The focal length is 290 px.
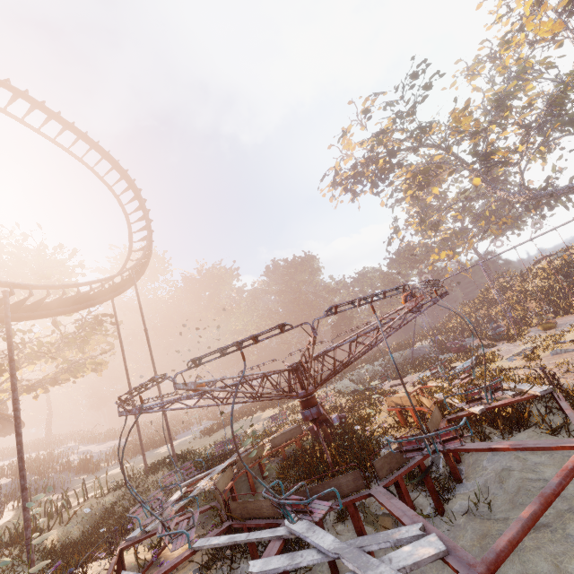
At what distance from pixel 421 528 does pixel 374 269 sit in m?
75.0

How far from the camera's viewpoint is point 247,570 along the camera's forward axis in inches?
237

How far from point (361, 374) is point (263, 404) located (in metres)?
11.0

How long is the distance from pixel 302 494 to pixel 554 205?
148ft

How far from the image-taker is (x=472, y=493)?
603 centimetres

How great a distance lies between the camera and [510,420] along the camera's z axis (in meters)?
7.18

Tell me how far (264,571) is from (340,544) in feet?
4.14

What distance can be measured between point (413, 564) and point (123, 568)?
7974 mm

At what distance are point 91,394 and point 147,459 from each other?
44.6 meters

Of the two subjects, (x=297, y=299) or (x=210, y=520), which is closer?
(x=210, y=520)

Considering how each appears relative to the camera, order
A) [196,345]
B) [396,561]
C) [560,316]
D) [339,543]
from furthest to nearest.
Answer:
[196,345] > [560,316] > [339,543] > [396,561]

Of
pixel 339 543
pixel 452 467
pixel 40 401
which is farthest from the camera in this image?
pixel 40 401

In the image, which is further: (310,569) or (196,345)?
(196,345)

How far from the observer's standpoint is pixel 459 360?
769 inches

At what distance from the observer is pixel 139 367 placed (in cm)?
7912

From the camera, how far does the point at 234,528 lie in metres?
7.18

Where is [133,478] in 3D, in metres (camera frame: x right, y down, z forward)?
(-8.25, 10.27, 15.40)

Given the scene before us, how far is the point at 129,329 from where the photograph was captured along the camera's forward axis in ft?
189

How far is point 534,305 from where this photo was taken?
2547 cm

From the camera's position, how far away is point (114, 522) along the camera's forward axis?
12336mm

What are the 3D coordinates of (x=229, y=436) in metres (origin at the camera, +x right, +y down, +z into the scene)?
(-4.28, 11.06, 21.25)

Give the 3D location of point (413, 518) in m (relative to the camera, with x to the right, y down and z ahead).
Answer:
(1.88, 3.46, 4.28)

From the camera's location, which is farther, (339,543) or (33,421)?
(33,421)
